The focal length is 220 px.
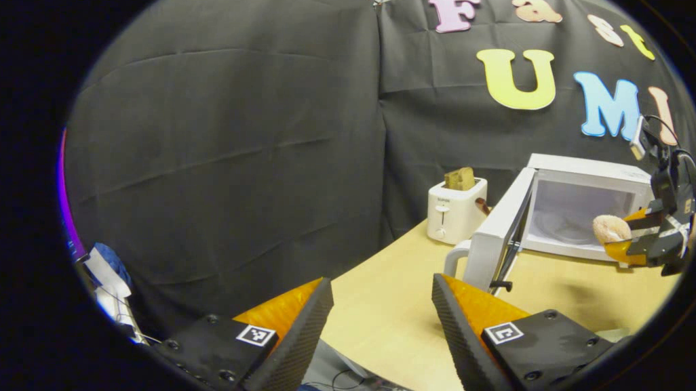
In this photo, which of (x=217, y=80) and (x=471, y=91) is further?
(x=471, y=91)

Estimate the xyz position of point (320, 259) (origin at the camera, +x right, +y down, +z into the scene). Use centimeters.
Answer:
(-12.3, 30.6, 87.9)

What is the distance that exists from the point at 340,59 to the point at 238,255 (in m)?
0.96

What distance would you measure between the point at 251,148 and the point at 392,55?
2.818 ft

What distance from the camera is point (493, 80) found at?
2.080 ft

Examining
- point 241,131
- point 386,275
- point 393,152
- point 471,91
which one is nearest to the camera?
point 386,275

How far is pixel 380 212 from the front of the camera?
107.2 centimetres

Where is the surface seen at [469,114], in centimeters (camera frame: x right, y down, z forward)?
(51.1, -39.3, 75.6)

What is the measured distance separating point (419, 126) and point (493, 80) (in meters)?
0.43

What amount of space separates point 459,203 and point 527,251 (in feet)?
0.88

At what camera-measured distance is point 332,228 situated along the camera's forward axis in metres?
0.90

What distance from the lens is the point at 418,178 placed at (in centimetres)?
98.9

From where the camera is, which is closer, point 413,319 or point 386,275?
point 413,319

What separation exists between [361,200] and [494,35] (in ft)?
3.66

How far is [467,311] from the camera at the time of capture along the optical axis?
85 millimetres

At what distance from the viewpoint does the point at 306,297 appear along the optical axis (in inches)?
4.67

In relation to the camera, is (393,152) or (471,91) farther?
(393,152)

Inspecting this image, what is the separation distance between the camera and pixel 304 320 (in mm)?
92

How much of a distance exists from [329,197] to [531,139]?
2.898ft

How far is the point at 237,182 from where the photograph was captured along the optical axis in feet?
2.09

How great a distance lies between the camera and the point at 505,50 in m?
0.53

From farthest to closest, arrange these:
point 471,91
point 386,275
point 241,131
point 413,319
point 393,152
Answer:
point 393,152, point 471,91, point 241,131, point 386,275, point 413,319

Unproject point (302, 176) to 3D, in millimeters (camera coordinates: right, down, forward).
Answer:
(-168, -77, 782)
